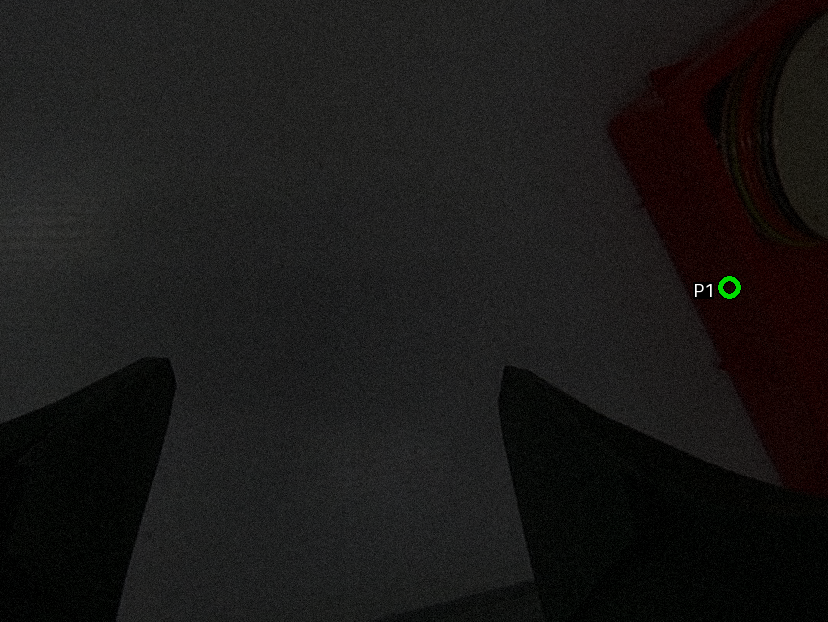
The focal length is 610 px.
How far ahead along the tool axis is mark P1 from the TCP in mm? 176 mm.
